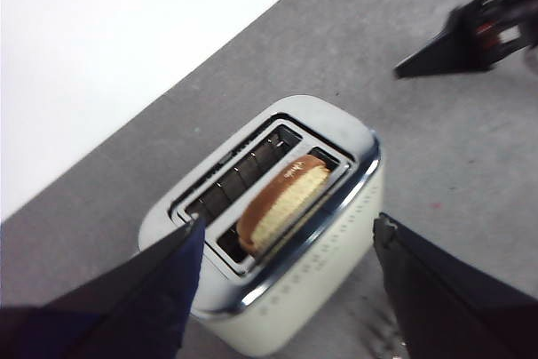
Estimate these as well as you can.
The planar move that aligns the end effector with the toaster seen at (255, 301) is 3.1 cm to the left and 17.5 cm down.
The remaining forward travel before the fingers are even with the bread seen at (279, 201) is 18.8 cm.
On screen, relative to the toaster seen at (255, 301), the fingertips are higher.
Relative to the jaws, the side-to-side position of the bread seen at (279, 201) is 1.0 cm to the left.
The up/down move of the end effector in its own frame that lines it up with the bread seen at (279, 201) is 9.1 cm down.
